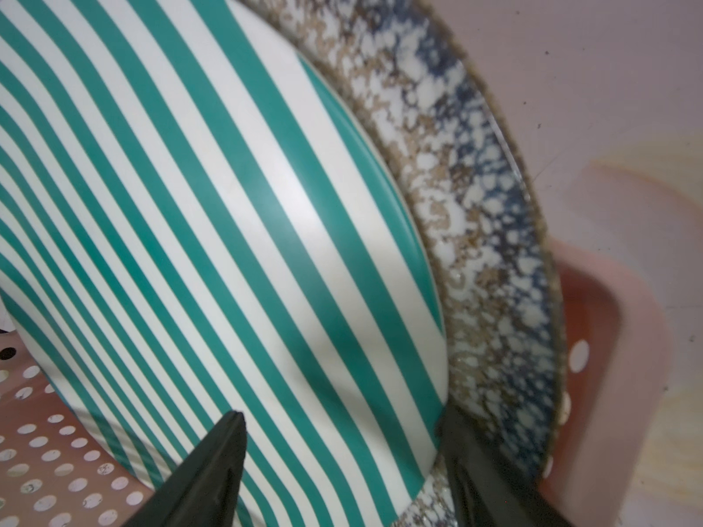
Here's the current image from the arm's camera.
hey which is further back, the point at (393,343) or the point at (4,157)
[1] the point at (4,157)
[2] the point at (393,343)
[1]

Say the depth of the point at (395,368).
[1] 1.6 centimeters
[2] 3.0 centimeters
[3] 5.6 centimeters
[4] 10.6 centimeters
[4]

What depth does the camera see the point at (269,127) at?
[1] 8.3 centimeters
[2] 23.9 centimeters
[3] 14.1 centimeters
[1]

For this image, determine the depth of the point at (92,314).
[1] 8.7 centimeters
[2] 14.6 centimeters
[2]

distance camera the point at (579,327)
[1] 8.5 centimeters
[2] 5.1 centimeters
[1]

How far from the camera would you say the point at (675,387) is?
[1] 13.7 centimeters
[2] 7.0 centimeters
[1]

